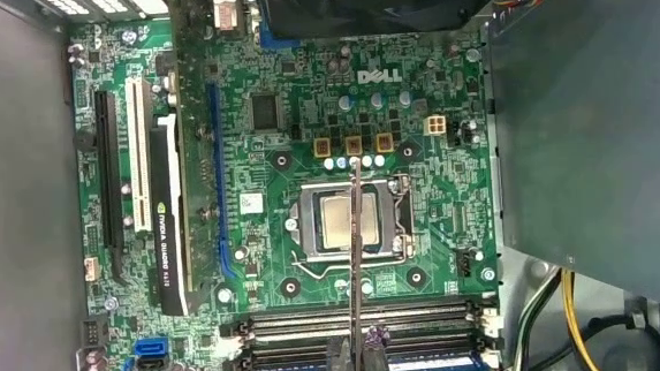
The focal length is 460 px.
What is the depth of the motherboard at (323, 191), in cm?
27.4
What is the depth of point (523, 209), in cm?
25.6
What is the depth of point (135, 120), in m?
0.25
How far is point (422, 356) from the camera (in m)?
0.26
